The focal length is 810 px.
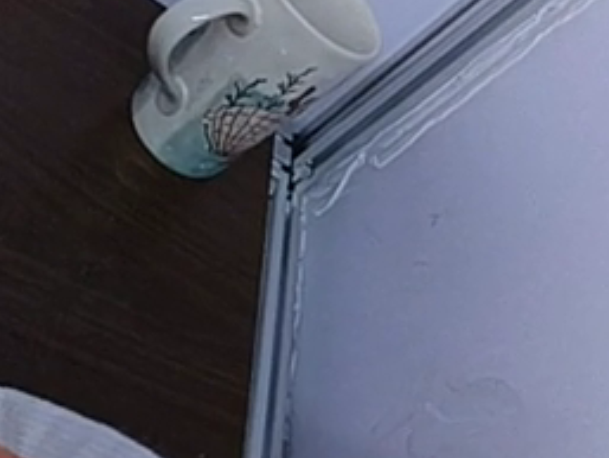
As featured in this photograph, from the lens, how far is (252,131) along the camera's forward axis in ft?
1.509

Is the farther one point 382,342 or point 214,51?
point 382,342

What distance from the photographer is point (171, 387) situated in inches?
15.89

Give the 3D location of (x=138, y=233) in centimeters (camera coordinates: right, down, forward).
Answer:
(-9.2, 0.3, 44.1)

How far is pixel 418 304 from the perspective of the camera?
482mm

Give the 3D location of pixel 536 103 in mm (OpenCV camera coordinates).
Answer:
(146, -77, 486)

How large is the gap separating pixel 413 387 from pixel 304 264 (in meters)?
0.177

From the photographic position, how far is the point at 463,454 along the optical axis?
0.394m

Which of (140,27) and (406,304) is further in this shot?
(140,27)

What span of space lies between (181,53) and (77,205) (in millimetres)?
103

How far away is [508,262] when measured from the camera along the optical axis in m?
0.440

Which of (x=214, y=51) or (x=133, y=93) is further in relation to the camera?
(x=133, y=93)

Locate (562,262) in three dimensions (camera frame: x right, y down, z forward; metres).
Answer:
(0.136, 0.018, 0.408)

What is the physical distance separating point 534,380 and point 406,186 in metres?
0.205

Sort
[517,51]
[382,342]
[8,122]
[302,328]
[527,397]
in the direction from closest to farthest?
[527,397] < [8,122] < [382,342] < [517,51] < [302,328]

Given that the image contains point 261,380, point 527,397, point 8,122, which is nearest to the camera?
point 527,397

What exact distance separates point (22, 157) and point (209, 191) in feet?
0.434

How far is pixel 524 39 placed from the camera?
521mm

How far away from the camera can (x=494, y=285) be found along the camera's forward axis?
44.1 cm

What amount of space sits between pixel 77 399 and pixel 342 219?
0.934 ft

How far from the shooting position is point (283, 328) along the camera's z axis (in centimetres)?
51.7

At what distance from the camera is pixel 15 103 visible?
16.65 inches

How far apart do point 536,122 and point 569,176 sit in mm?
57
